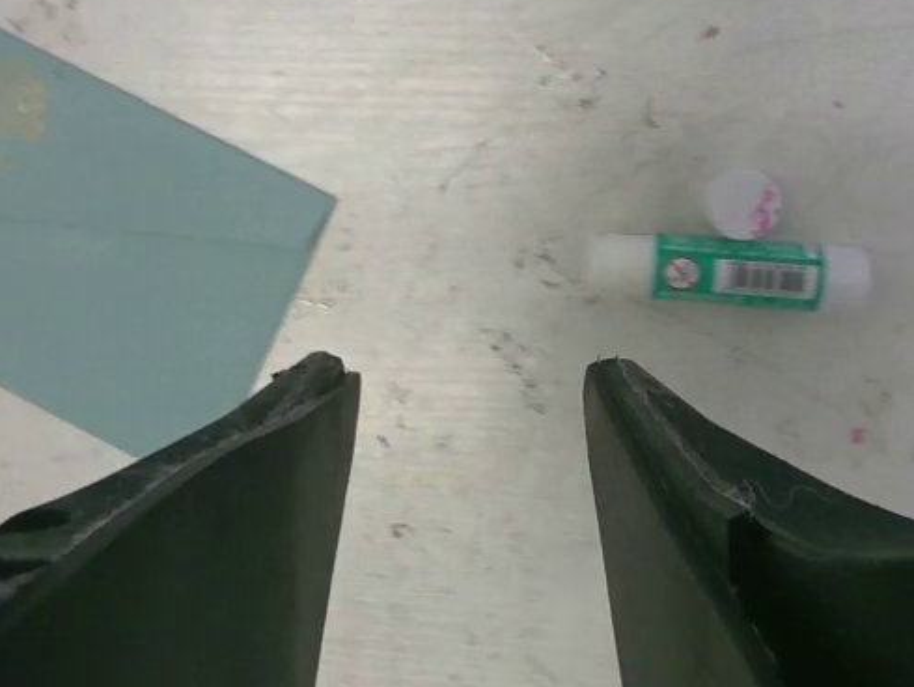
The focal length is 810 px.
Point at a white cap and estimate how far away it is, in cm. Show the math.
Position in the image: (743, 200)
Endpoints: (706, 203), (782, 203)
Apparent size = 782 - 706 = 76 px
True size ≈ 2.1 cm
Depth = focal length · true size / apparent size = 810 · 2.1 / 76 = 22.4 cm
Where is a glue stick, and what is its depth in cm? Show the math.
Position in the image: (672, 266)
Endpoints: (589, 262), (870, 281)
Apparent size = √((870 - 589)² + (281 - 262)²) = 282 px
True size ≈ 8.1 cm
Depth = focal length · true size / apparent size = 810 · 8.1 / 282 = 23.3 cm
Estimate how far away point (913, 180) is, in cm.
23.8
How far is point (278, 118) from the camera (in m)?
0.253
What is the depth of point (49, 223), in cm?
26.5
